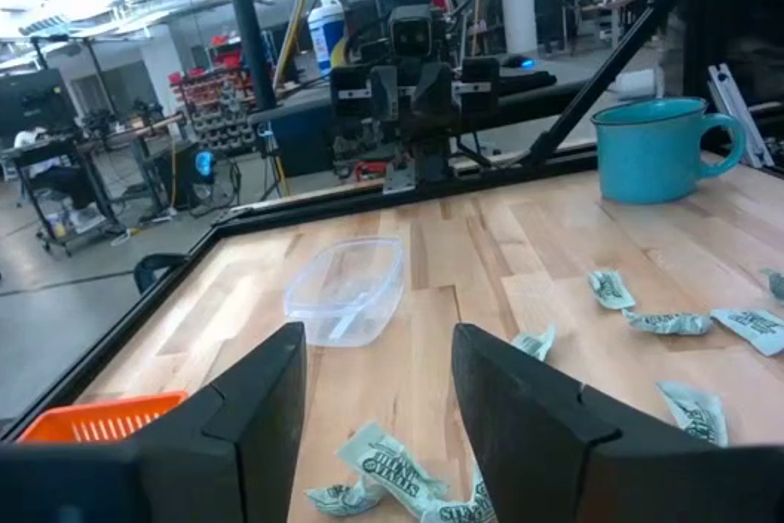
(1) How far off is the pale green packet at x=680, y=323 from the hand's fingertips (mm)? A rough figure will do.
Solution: Around 255 mm
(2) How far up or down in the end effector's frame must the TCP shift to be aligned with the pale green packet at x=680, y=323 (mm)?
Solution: 74 mm down
